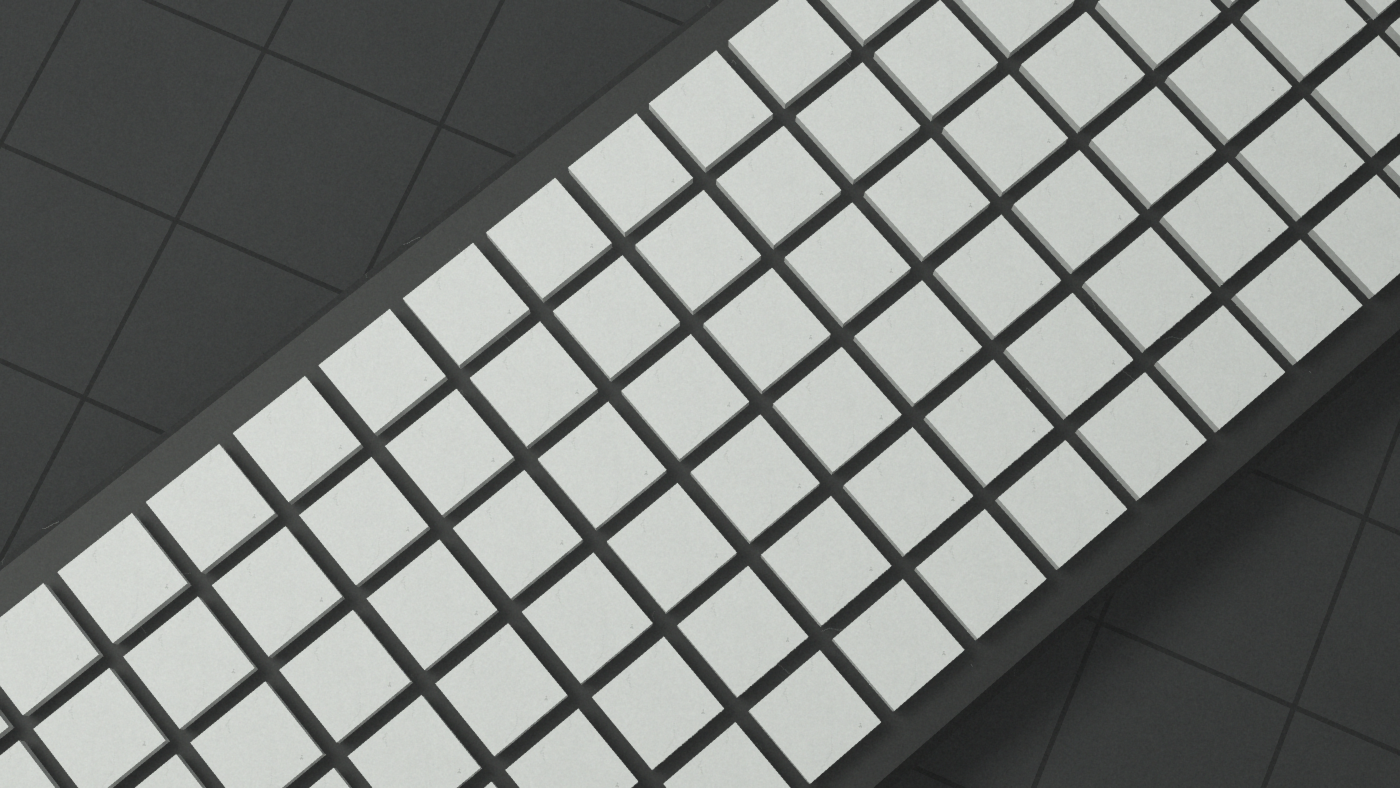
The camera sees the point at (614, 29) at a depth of 39.3 centimetres.
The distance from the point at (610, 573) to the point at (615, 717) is 2.5 centimetres.
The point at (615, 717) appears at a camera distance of 34.8 centimetres.
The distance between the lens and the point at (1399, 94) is 37.2 centimetres.
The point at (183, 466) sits 36.0 centimetres from the camera.
